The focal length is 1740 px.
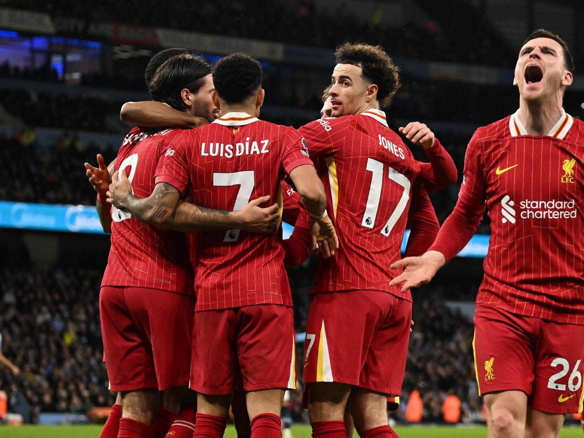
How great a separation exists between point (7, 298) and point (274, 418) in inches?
1557

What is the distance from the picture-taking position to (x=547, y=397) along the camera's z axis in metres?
8.79

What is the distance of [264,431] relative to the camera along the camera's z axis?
8634mm

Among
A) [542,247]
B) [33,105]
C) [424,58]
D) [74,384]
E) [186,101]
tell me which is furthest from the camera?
[424,58]

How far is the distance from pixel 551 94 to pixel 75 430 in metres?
20.4

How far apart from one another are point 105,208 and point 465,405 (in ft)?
117

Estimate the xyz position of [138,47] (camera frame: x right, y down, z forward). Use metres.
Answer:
(-5.56, -6.19, 63.04)

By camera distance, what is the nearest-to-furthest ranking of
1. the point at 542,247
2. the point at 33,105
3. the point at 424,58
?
the point at 542,247, the point at 33,105, the point at 424,58

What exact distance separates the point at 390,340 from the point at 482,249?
1969 inches

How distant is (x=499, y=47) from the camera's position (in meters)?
77.8

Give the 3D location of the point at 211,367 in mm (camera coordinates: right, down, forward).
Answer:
(-412, 761, 8925)

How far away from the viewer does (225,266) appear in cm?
907

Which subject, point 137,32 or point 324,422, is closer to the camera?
point 324,422

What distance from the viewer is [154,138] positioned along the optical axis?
10225 millimetres

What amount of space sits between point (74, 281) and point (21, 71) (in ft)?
38.6

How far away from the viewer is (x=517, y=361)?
8.77 m

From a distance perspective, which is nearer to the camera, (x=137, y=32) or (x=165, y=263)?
(x=165, y=263)

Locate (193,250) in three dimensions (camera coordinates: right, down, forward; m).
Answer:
(-0.54, 0.17, 9.64)

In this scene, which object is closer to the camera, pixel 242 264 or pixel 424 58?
pixel 242 264

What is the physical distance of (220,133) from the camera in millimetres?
9183

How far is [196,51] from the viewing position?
61556 millimetres

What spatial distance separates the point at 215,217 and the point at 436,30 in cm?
6918

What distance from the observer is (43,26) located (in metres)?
58.6
